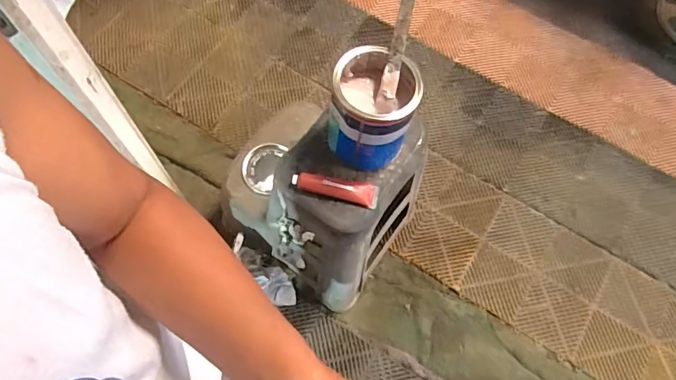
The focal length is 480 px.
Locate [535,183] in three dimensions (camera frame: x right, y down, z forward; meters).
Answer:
(0.691, -0.023, 1.684)

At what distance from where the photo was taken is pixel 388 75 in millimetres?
893

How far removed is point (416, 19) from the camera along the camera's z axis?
5.978 feet

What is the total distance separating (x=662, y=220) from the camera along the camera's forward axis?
162.3 centimetres

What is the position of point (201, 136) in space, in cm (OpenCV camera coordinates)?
(-46.9, -18.3, 165.5)

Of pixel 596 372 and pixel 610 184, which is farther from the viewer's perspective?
pixel 610 184

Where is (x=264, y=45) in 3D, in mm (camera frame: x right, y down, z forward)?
(-283, -560, 1858)

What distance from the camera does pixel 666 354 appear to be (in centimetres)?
146.3

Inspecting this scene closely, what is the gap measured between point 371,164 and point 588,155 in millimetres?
1096

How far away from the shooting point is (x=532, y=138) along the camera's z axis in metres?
1.75

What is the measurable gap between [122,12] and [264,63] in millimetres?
601

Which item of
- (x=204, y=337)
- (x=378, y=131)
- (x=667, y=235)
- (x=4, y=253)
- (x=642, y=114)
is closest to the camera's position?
(x=4, y=253)

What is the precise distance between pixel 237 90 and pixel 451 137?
2.613ft

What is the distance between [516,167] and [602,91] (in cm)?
50.3

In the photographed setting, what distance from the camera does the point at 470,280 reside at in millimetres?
1535

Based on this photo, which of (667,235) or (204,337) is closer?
(204,337)

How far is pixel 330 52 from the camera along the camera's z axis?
1.82m

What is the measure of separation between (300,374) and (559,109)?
176.1cm

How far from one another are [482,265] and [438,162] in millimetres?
385

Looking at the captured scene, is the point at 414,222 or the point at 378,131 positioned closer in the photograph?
the point at 378,131

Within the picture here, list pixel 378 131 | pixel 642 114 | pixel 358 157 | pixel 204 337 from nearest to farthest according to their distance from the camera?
pixel 204 337
pixel 378 131
pixel 358 157
pixel 642 114

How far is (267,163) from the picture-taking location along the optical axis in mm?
1315

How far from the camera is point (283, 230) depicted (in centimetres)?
112.4
